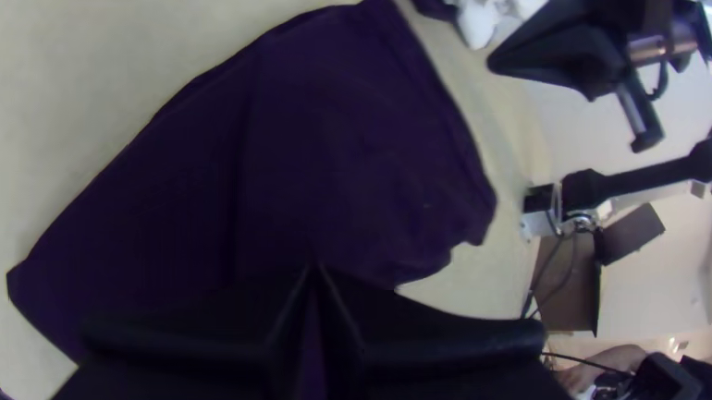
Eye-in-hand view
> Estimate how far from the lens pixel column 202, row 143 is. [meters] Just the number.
0.161
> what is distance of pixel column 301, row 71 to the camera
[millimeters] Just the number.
214
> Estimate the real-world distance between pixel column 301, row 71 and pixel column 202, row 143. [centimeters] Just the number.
9.3
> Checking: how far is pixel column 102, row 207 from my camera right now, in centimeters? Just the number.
12.4
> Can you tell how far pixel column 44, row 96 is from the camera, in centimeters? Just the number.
11.3
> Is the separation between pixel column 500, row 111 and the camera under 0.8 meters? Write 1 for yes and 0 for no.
1
